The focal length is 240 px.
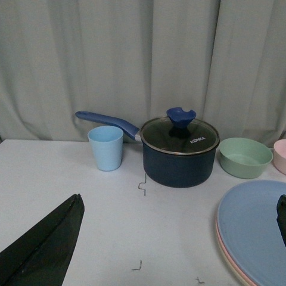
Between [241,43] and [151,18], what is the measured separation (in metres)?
0.19

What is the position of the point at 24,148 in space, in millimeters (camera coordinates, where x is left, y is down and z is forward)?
(313, 14, 642)

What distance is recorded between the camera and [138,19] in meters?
0.47

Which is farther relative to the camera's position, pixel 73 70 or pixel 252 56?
pixel 73 70

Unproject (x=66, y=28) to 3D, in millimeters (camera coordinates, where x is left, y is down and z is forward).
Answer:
(156, -234, 494)

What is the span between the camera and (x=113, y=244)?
1.240 ft

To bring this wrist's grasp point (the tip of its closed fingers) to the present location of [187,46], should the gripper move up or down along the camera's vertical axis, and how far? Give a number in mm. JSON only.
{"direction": "up", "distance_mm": 223}

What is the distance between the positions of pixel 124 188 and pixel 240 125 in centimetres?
33.1

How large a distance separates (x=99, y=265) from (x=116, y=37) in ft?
1.38

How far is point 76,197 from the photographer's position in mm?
96

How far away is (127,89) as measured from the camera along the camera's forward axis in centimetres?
55.5

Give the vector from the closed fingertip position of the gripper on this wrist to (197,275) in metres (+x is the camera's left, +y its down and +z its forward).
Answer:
(-0.064, 0.166, 0.229)

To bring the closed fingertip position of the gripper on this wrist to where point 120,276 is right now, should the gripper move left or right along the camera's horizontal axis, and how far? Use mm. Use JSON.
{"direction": "left", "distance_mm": 45}

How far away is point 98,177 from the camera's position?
53.3 cm

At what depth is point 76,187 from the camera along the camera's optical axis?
1.653 feet

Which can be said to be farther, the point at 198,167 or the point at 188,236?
the point at 198,167

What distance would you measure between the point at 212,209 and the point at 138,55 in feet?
1.15

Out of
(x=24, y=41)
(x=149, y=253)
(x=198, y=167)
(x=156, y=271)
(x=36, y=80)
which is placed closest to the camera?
(x=156, y=271)

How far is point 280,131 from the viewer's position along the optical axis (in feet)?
1.95

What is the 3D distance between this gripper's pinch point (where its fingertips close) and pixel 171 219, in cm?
34.3

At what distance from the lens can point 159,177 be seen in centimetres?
50.1

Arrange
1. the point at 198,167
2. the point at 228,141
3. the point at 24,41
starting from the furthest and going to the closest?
the point at 228,141 → the point at 24,41 → the point at 198,167

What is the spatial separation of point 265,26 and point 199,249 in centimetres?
43.0

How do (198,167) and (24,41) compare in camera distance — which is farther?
(24,41)

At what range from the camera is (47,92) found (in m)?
0.56

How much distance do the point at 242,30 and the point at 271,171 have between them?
0.32 m

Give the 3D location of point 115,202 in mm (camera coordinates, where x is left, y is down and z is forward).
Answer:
(53, 115, 463)
